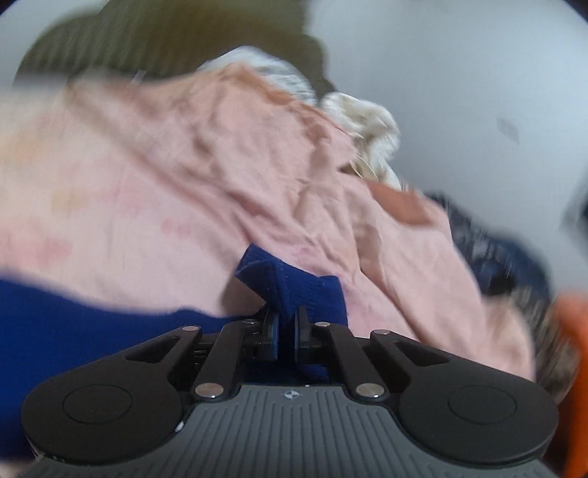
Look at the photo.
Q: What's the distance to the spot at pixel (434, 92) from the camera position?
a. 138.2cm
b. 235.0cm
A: a
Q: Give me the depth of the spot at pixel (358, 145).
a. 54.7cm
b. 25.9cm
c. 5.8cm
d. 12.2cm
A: a
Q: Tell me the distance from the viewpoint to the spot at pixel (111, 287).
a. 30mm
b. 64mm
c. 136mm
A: c
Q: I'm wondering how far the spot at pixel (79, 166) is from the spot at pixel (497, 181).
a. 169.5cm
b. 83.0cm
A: a
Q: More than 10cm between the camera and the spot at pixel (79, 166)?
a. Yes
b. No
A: a
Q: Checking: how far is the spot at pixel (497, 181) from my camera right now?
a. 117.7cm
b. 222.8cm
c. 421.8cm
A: a
